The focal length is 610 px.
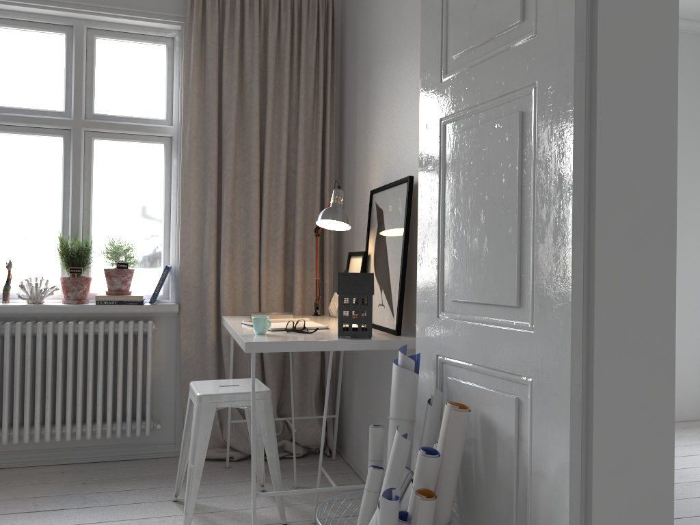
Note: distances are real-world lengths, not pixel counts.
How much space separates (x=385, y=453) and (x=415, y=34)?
179cm

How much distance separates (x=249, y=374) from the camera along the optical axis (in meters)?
3.25

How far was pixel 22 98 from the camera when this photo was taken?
322 cm

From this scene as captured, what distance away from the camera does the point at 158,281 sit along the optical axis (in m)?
3.20

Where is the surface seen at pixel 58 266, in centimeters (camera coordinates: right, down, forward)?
(-157, 4, 326)

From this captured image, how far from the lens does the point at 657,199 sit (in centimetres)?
141

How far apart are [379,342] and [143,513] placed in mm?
1273

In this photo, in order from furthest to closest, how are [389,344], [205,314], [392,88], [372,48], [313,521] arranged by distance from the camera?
[205,314]
[372,48]
[392,88]
[313,521]
[389,344]

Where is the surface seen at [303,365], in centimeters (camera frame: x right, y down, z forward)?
(-25, 57, 329)

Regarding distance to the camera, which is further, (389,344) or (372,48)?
(372,48)

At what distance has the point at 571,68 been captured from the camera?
4.49 feet

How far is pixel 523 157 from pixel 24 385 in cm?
266

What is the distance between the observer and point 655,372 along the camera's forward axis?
4.61ft

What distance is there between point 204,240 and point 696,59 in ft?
12.0

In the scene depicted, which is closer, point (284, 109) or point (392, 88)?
point (392, 88)

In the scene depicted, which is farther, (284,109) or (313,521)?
(284,109)

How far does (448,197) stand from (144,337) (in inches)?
82.8

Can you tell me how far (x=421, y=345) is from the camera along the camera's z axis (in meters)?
1.92

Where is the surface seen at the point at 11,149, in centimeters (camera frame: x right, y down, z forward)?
(-179, -59, 320)

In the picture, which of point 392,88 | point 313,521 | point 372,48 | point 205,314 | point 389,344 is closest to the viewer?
point 389,344

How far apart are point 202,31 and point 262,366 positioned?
185cm

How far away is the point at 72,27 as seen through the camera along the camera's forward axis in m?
3.26

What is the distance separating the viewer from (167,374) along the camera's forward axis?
329cm
